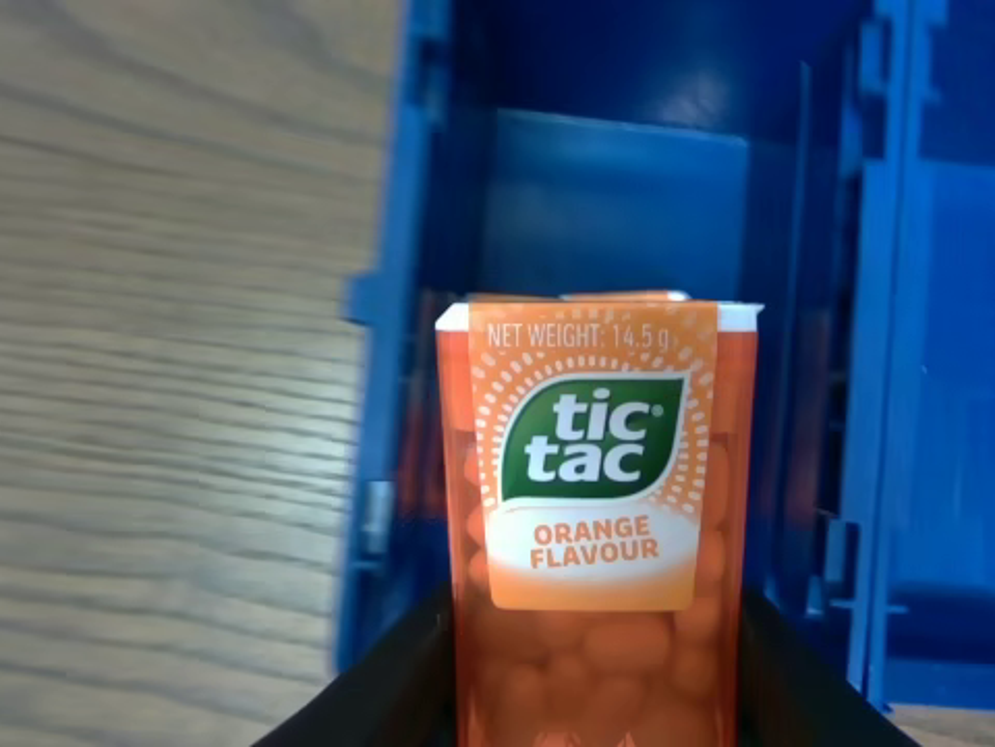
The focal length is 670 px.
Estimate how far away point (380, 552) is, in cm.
12.4
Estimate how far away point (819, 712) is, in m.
0.062
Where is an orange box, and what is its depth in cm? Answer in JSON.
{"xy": [593, 384], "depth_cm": 8.3}
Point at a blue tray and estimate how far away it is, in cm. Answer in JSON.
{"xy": [950, 175], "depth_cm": 21.8}
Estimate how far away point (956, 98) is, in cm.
18.1
